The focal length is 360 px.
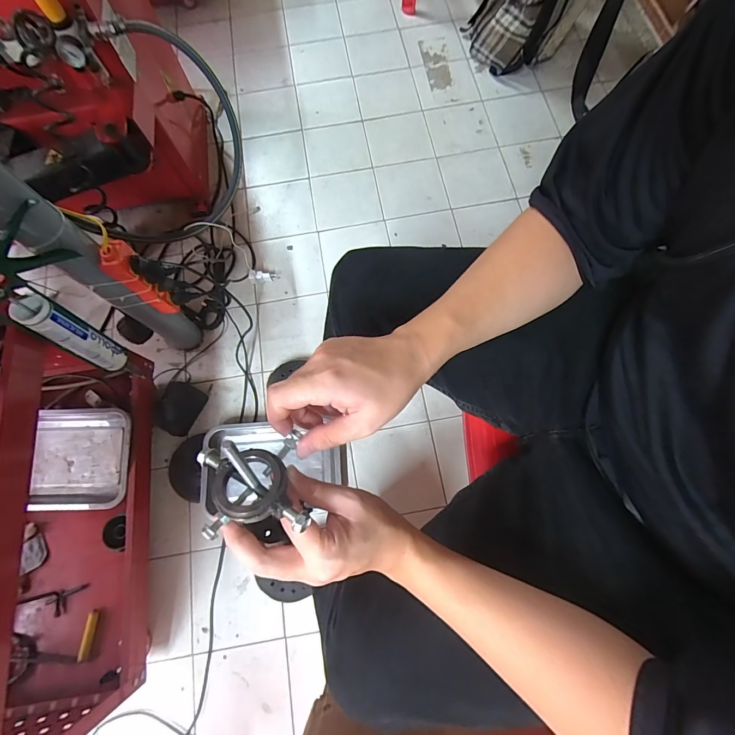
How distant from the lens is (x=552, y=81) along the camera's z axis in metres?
1.25

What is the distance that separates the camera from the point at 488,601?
267mm

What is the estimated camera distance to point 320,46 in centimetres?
137.3

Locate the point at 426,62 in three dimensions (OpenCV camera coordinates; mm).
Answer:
(218, -1122, 1328)

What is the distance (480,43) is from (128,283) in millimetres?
1405

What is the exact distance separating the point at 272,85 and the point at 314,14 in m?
0.41

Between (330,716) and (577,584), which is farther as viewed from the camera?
(330,716)

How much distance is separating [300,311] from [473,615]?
0.86 metres

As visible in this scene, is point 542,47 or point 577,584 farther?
point 542,47

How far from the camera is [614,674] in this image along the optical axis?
0.786ft

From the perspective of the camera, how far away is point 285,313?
1010 millimetres

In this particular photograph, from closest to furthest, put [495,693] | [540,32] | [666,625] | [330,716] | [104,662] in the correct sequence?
[666,625], [495,693], [330,716], [104,662], [540,32]

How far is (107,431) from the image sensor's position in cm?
84.4

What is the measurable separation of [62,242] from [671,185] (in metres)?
0.76

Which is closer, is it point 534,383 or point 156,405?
point 534,383

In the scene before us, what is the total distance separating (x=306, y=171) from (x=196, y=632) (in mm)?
1282

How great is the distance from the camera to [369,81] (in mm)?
1291

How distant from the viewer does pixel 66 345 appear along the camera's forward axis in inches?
24.55

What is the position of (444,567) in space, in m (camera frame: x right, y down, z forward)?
(0.060, 0.155, 0.279)

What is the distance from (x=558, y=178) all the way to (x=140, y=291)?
2.395ft

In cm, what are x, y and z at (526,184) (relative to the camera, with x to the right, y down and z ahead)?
(49.0, -56.2, 110.7)

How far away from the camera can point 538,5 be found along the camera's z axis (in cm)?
106.9

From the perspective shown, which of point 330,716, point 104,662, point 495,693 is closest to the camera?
point 495,693
